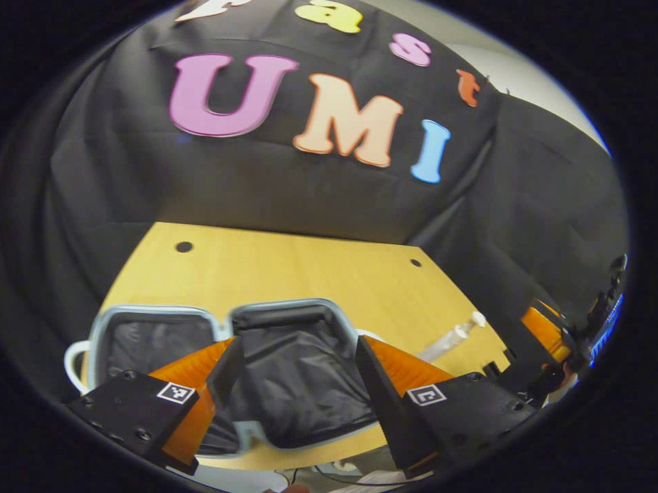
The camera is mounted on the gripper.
farther target (the spot at (319,237), the spot at (146,300)): The spot at (319,237).
farther target (the spot at (369,333), the spot at (203,370)): The spot at (369,333).
farther target (the spot at (360,211), the spot at (316,341)): The spot at (360,211).
